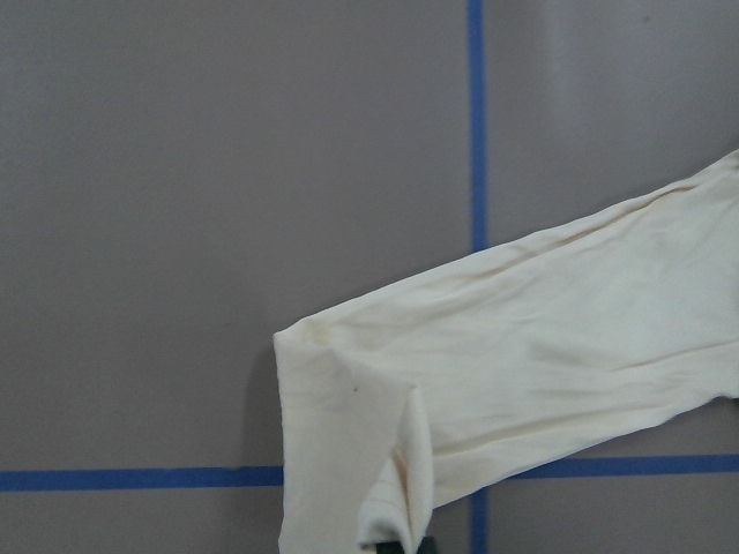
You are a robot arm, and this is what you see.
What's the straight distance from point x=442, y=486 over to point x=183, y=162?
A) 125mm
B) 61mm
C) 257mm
C)
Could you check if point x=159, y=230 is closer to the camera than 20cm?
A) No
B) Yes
A)
